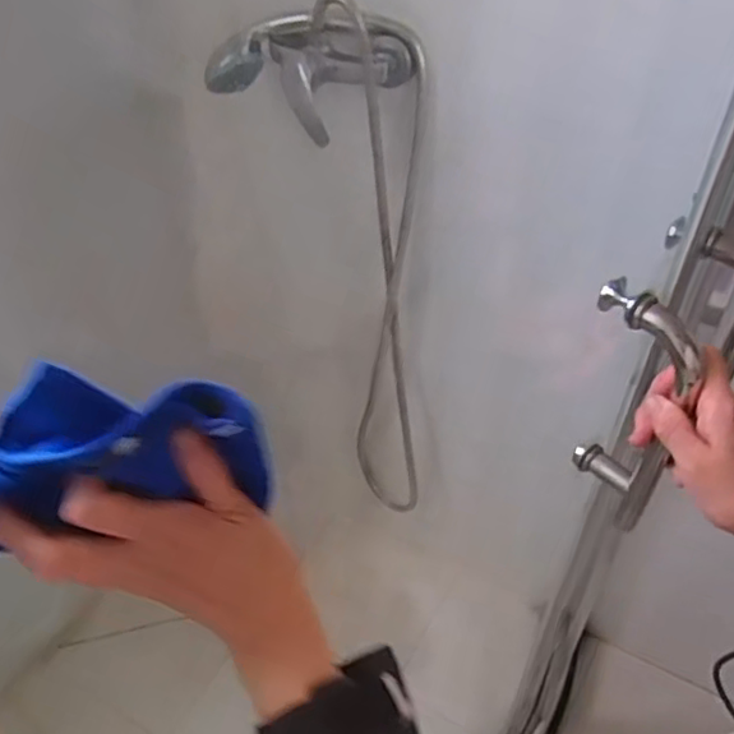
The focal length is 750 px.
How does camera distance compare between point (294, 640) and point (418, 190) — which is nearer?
point (294, 640)

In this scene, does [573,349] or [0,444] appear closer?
[0,444]

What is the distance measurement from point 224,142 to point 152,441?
744 millimetres

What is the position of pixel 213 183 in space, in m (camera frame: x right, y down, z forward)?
(-0.212, -0.244, 1.030)

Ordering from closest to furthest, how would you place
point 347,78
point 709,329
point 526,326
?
1. point 709,329
2. point 347,78
3. point 526,326

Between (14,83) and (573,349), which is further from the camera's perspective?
(573,349)

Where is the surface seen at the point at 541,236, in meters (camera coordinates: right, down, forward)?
(0.239, -0.174, 1.065)

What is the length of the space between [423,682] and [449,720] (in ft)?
0.260

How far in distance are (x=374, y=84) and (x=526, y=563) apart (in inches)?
36.50

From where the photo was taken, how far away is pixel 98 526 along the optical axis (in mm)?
322

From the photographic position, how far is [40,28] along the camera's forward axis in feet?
2.870

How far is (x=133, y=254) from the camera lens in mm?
1087

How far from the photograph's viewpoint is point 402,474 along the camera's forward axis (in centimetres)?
133.3

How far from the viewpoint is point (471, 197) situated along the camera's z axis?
1023mm

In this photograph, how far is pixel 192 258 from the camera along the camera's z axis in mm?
1096

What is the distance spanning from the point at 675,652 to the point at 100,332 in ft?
3.504

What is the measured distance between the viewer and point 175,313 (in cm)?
115.3

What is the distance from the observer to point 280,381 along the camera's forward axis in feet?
4.131

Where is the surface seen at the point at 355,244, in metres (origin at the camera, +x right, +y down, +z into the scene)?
(-0.020, -0.172, 1.102)

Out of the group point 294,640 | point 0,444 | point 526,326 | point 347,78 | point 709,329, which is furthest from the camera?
point 526,326

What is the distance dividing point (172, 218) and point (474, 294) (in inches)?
18.03

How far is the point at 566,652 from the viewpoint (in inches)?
45.79

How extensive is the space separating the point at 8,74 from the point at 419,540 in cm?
100.0
